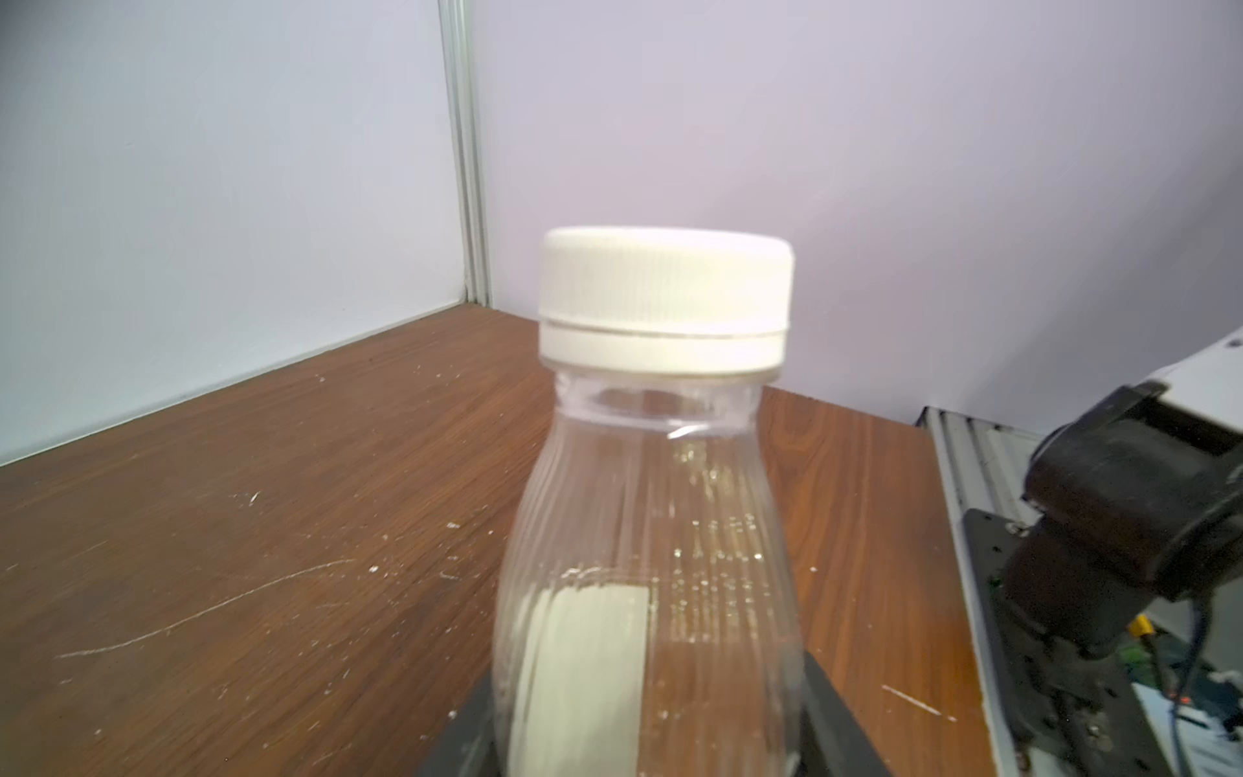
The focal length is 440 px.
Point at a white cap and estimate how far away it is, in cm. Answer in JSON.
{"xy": [653, 300], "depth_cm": 5.9}
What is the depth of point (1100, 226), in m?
0.409
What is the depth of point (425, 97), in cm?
61.1
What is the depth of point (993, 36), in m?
0.388
